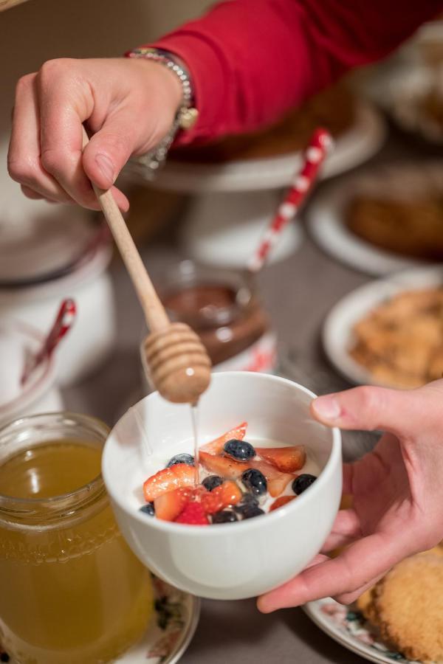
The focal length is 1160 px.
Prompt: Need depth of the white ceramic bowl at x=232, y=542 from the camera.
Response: 58.2 cm

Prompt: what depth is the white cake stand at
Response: 103.8 cm

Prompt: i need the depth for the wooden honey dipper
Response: 60.2 cm

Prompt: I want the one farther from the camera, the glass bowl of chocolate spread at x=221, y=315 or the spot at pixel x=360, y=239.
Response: the spot at pixel x=360, y=239

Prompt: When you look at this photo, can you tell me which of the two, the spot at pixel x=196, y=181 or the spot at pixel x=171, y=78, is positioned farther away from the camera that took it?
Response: the spot at pixel x=196, y=181

